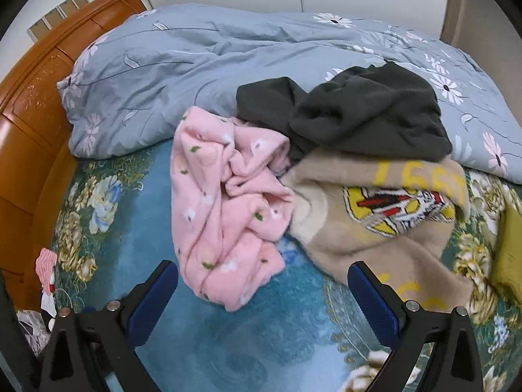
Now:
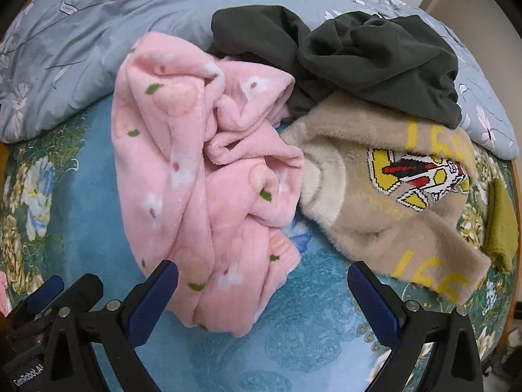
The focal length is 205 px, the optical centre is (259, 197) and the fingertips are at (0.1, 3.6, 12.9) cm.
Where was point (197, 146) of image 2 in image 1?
[216, 183]
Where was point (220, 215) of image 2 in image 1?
[228, 225]
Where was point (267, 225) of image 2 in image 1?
[260, 237]
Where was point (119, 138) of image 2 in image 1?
[175, 174]
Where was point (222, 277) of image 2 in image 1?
[224, 265]
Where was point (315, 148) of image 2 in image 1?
[304, 188]
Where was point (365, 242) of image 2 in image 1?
[337, 259]
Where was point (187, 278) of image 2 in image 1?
[202, 259]
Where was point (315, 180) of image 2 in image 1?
[305, 211]
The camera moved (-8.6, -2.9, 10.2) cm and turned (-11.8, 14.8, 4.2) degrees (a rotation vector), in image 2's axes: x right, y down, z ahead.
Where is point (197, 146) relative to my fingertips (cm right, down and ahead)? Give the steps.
In image 1: (216, 183)
Lens distortion: small
Without the rotation = (216, 183) rotated by (11.8, -14.8, -4.2) degrees = (150, 141)
Shift in x = 150 − 197 = -47 px
Pixels from centre = 150 − 259 = -109 px
Depth = (focal length × move right − pixels from centre × move ahead) ÷ shift = (205 × (-8.6) − (-109) × 10.2) ÷ (-47) = (-1763 − (-1111.8)) ÷ (-47) = -651.2 ÷ (-47) = 13.9 cm
Right of the camera ≈ -4.4 cm
Down from the camera ≈ -3.7 cm
Offset = (right, down, depth) − fingertips = (-4.4, -3.7, 13.9) − (0.1, 3.6, 12.9) = (-4.5, -7.3, 1.0) cm
If I closed now, would that point be between the fingertips? no
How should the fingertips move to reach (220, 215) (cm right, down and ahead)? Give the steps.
In image 1: (228, 225)
Lens distortion: small
Without the rotation = (228, 225) rotated by (11.8, -14.8, -4.2) degrees = (171, 187)
Shift in x = 171 − 220 = -49 px
Pixels from centre = 171 − 259 = -88 px
Depth = (focal length × move right − pixels from centre × move ahead) ÷ shift = (205 × (-8.6) − (-88) × 10.2) ÷ (-49) = (-1763 − (-897.6)) ÷ (-49) = -865.4 ÷ (-49) = 17.7 cm
Right of the camera = (x − centre x) × depth ÷ focal length = (220 − 259) × 17.7 ÷ 205 = -3.4 cm
Down from the camera = (y − centre y) × depth ÷ focal length = (215 − 197) × 17.7 ÷ 205 = 1.6 cm
Offset = (right, down, depth) − fingertips = (-3.4, 1.6, 17.7) − (0.1, 3.6, 12.9) = (-3.5, -2.0, 4.8) cm
If I closed now, would that point be between the fingertips? no
